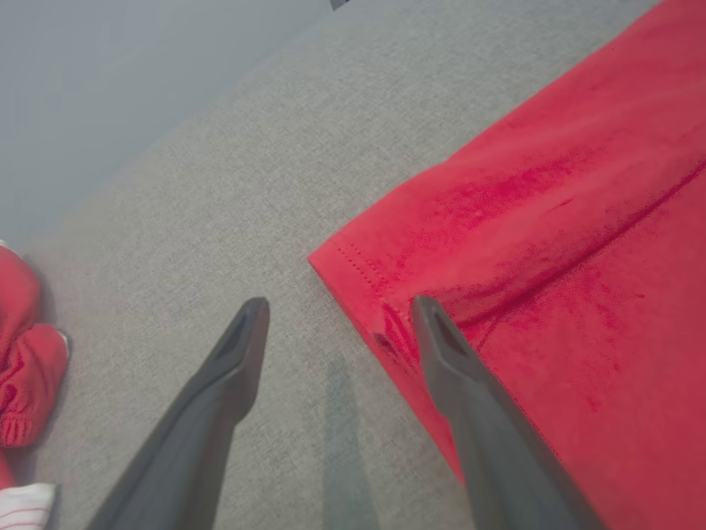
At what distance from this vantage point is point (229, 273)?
0.609 feet

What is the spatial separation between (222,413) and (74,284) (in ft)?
0.74

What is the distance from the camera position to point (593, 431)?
0.334 ft

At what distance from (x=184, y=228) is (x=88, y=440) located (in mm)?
120

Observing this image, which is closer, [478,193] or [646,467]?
[646,467]

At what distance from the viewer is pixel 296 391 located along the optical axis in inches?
5.64

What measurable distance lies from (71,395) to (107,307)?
0.165 feet

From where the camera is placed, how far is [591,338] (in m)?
0.11

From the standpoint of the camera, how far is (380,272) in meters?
0.15

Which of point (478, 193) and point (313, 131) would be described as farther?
point (313, 131)

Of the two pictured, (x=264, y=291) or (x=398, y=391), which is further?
(x=264, y=291)

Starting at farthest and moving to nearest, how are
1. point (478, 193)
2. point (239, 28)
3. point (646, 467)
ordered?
point (239, 28) → point (478, 193) → point (646, 467)

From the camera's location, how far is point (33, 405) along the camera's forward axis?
0.547 feet

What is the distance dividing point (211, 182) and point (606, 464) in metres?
0.24

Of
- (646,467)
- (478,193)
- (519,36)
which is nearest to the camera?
(646,467)

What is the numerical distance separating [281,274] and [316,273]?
0.02 metres

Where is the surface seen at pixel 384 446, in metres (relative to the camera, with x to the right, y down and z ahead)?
(0.011, 0.063, 0.125)

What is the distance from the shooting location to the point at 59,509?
0.494 feet

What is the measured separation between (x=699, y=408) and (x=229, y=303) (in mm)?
176

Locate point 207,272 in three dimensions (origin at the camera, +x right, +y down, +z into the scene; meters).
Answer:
(-0.076, 0.004, 0.191)

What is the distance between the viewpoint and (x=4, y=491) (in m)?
0.15

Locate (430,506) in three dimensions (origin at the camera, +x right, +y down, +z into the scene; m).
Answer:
(0.025, 0.078, 0.114)

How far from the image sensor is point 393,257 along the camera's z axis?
149mm
